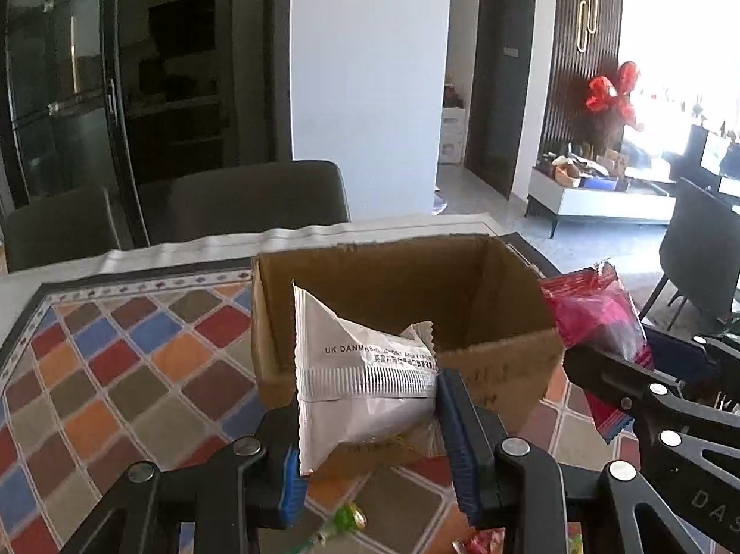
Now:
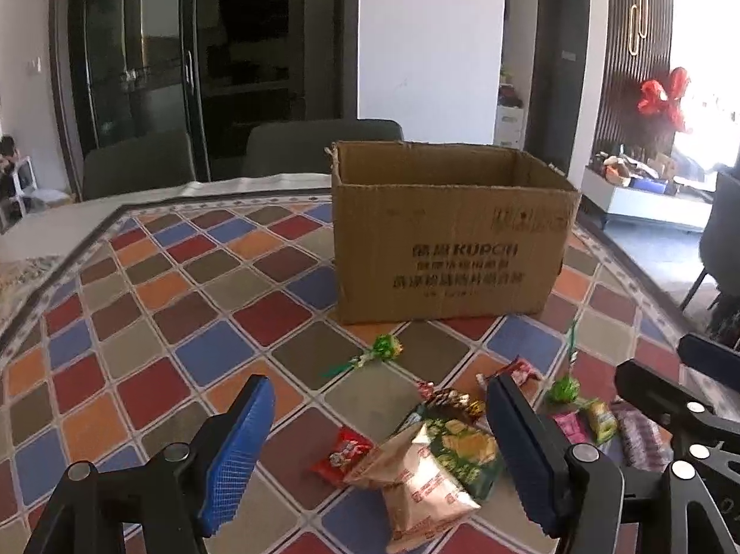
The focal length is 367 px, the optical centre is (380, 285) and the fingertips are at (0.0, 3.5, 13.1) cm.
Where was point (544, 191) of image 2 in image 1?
[531, 338]
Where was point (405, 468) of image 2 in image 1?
out of view
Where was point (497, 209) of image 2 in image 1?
[475, 371]
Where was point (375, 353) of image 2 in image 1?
[337, 527]
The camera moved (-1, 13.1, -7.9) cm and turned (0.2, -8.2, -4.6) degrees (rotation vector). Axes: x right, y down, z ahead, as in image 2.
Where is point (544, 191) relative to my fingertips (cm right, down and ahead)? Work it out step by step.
Same point in image 1: (531, 338)
Lens distortion: too large to triangulate
Estimated depth: about 29.4 cm
Right of the camera: about 14.6 cm
Down from the camera: about -8.4 cm
Offset = (right, down, depth) - fingertips = (14.6, -8.4, 29.4) - (0.0, 3.5, 13.1) = (14.6, -11.9, 16.3) cm
If I closed now, would that point be between the fingertips? no
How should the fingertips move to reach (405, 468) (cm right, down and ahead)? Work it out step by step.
Same point in image 1: out of view, so can't triangulate
Estimated depth: about 20.3 cm
Right of the camera: about 1.5 cm
Down from the camera: about 11.1 cm
Offset = (right, down, depth) - fingertips = (1.5, 11.1, 20.3) - (0.0, 3.5, 13.1) = (1.5, 7.6, 7.2) cm
If I closed now, would that point be between the fingertips? no
